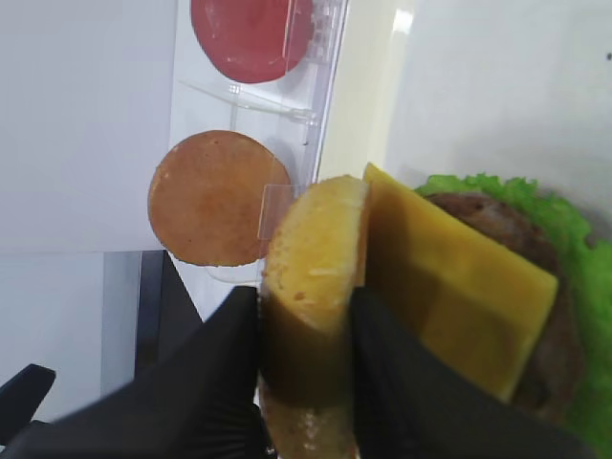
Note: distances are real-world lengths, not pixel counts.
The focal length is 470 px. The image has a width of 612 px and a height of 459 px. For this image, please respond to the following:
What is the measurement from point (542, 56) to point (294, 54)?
0.17m

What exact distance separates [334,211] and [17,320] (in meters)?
1.24

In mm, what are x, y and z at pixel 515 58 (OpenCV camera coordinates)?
(78, -59, 176)

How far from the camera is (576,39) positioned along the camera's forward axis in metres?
0.16

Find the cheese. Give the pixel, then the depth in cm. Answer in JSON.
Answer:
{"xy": [449, 288], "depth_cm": 13.4}

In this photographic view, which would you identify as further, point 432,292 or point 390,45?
point 390,45

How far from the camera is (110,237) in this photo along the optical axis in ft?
2.39

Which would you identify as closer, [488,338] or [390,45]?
[488,338]

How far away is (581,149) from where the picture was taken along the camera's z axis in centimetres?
15.4

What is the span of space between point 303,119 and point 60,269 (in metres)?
1.02

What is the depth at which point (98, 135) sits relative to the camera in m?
0.67

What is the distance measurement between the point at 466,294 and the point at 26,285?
3.957 ft

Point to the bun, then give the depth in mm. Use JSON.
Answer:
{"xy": [311, 249], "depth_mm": 111}

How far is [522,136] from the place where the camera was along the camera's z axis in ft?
0.57

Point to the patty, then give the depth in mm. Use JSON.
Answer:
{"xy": [516, 230], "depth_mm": 127}

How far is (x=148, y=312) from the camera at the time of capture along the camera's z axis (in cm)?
83.6

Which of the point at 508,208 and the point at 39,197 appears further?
the point at 39,197

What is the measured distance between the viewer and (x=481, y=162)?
0.19 meters

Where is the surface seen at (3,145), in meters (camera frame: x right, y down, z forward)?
(-0.405, -0.092, 0.625)

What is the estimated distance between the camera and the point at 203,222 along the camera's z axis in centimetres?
30.8
